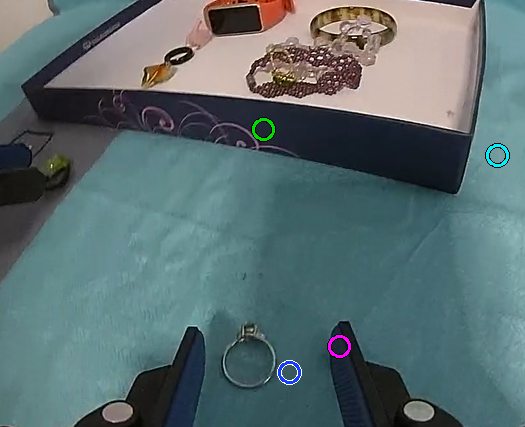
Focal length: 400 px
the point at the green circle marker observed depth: 7.1 inches
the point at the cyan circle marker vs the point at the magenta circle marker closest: The point at the magenta circle marker
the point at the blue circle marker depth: 4.8 inches
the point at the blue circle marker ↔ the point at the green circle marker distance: 4.2 inches
